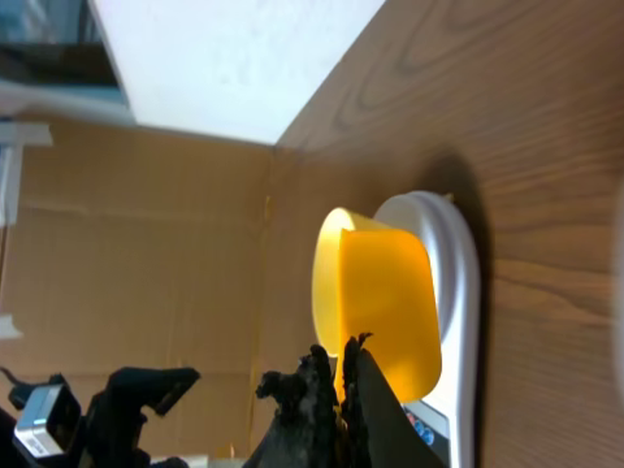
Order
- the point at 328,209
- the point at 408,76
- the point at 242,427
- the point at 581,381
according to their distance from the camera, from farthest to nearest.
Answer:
the point at 242,427, the point at 328,209, the point at 408,76, the point at 581,381

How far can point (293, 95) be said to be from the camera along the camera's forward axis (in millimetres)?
801

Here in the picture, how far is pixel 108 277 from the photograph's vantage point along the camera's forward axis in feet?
3.32

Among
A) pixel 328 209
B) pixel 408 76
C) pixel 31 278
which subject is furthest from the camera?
pixel 31 278

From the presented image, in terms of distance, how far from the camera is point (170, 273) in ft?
3.43

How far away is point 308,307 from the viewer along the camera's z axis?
0.69m

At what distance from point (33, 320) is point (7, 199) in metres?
0.28

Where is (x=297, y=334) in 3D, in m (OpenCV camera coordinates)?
(-0.025, 0.177, 0.745)

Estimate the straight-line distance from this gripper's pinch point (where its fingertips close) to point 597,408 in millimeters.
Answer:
185

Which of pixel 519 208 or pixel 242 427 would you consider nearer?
pixel 519 208

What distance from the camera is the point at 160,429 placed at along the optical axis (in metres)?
1.02

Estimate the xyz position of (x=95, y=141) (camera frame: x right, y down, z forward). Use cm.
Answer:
(-51.9, -22.4, 102.4)

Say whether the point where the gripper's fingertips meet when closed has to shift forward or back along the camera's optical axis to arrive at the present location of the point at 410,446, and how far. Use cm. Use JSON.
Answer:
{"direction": "back", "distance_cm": 3.7}

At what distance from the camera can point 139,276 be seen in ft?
3.38

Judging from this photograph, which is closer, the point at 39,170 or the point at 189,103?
the point at 189,103

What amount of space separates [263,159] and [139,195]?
12.60 inches

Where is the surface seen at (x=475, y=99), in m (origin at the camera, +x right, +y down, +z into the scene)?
(0.126, -0.104, 0.320)

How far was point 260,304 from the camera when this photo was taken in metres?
1.09

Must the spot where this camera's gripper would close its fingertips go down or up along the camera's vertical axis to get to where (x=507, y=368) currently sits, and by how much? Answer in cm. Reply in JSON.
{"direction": "down", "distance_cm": 5.1}

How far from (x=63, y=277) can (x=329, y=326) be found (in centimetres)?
85.4

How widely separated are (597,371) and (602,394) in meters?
0.01

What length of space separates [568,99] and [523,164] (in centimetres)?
4.6

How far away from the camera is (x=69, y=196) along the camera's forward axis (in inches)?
39.51

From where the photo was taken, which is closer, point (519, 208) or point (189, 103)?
point (519, 208)

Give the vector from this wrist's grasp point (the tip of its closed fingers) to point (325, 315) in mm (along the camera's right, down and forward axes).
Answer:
(10, 39, 289)

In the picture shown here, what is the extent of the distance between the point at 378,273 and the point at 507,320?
0.594 ft

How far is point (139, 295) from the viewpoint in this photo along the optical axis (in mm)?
1026
